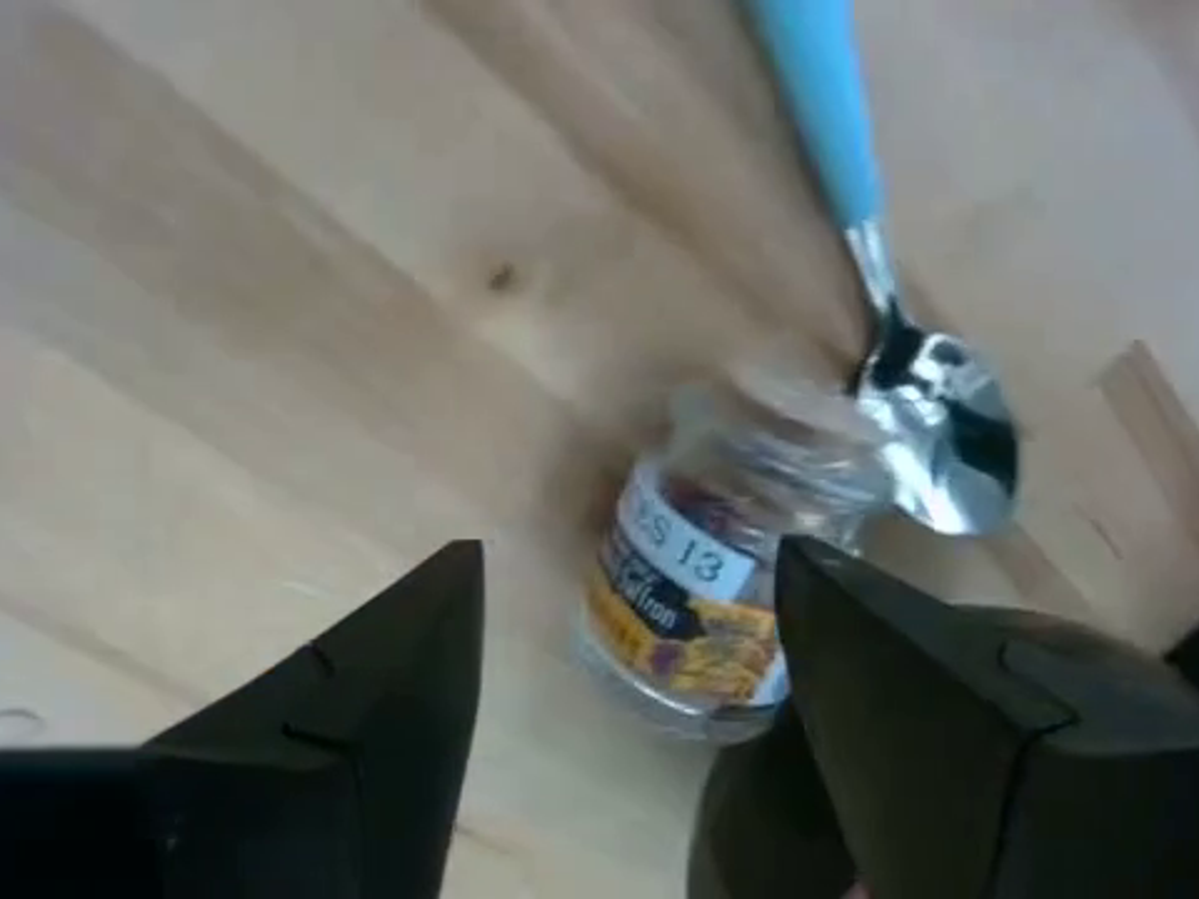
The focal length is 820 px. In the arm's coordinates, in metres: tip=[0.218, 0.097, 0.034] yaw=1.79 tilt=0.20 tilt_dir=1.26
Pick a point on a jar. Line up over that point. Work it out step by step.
Jar: pixel (765, 470)
Spot straight below the gripper: (579, 424)
Gap right in the picture ≈ 0.025 m
Gap up in the picture ≈ 0.003 m
Picture right, in the arm's axes = (cos(yaw), sin(yaw)) = (cos(1.79), sin(1.79)) = (-0.217, 0.976)
Picture up, in the arm's axes = (-sin(yaw), cos(yaw)) = (-0.976, -0.217)
Move = gap right × picture right + gap up × picture up = 0.025 × (-0.217, 0.976) + 0.003 × (-0.976, -0.217) = (-0.008, 0.024) m
Target = tip + move = (0.218, 0.097) + (-0.008, 0.024) = (0.210, 0.121) m
Distance to move = √((-0.008)² + 0.024²) = 0.025 m
Lined up already (within 0.02 m)? 0.025 ≥ 0.02, so no
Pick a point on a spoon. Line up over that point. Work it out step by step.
Spoon: pixel (927, 383)
Spot straight below the gripper: (579, 424)
Gap right in the picture ≈ 0.067 m
Gap up in the picture ≈ 0.007 m
Picture right, in the arm's axes = (cos(yaw), sin(yaw)) = (cos(1.79), sin(1.79)) = (-0.217, 0.976)
Picture up, in the arm's axes = (-sin(yaw), cos(yaw)) = (-0.976, -0.217)
Move = gap right × picture right + gap up × picture up = 0.067 × (-0.217, 0.976) + 0.007 × (-0.976, -0.217) = (-0.021, 0.064) m
Target = tip + move = (0.218, 0.097) + (-0.021, 0.064) = (0.197, 0.161) m
Distance to move = √((-0.021)² + 0.064²) = 0.067 m
Lined up already (within 0.02 m)? 0.067 ≥ 0.02, so no
